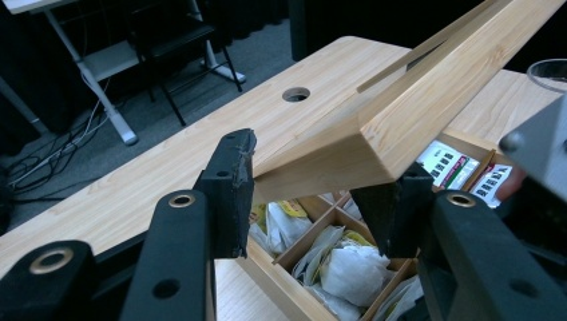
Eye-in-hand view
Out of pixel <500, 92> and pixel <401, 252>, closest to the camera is pixel <401, 252>.
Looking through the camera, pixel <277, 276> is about 207 mm away.
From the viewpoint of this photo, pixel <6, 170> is 1584 mm away.
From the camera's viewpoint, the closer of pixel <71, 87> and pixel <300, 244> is pixel <300, 244>.
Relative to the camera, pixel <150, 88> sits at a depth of 1973 mm.
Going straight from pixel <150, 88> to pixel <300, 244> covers 2052 mm.
